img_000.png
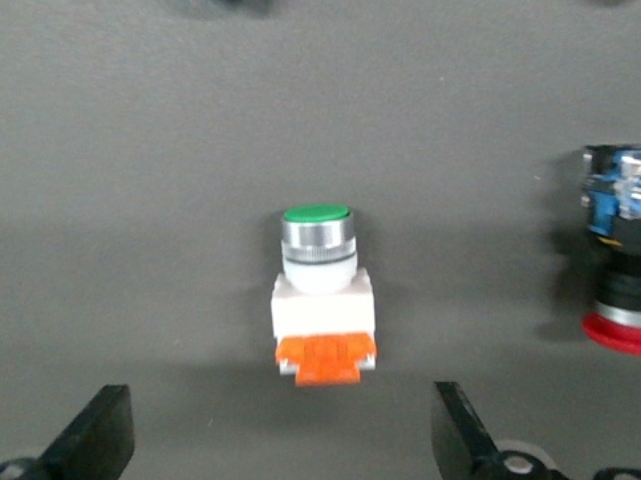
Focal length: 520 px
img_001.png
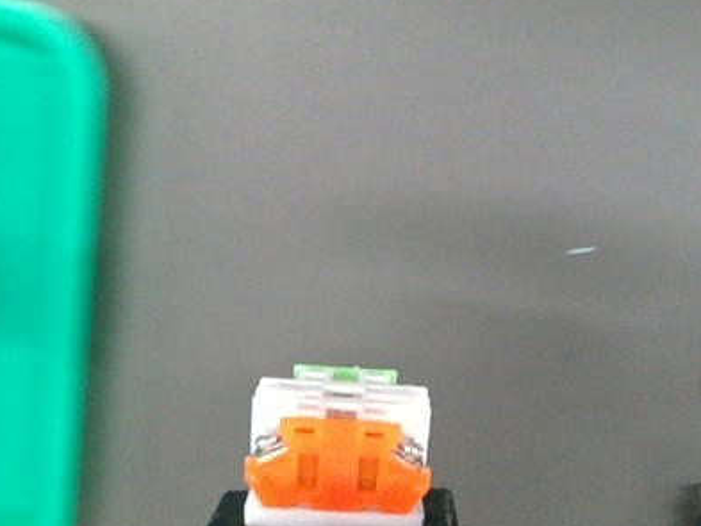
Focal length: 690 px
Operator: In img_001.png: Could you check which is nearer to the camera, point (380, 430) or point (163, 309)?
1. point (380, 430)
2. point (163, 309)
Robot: 1
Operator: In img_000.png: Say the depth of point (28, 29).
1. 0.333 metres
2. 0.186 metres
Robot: 2
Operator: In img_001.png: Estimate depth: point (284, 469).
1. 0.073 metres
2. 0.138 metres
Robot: 2
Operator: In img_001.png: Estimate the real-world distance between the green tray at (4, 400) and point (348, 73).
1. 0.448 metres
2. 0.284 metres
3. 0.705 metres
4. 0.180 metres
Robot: 2
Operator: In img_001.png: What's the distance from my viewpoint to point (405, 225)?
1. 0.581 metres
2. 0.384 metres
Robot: 2
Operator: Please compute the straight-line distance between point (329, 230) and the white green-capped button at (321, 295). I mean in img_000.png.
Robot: 0.024 metres
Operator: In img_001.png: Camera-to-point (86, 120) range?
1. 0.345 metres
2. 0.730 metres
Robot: 1
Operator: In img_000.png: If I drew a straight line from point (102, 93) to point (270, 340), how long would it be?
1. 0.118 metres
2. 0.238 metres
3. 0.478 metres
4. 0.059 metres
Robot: 1
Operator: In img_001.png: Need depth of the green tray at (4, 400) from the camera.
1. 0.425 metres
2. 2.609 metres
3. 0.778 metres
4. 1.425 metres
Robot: 1
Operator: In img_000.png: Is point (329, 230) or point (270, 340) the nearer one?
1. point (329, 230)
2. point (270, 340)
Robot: 1
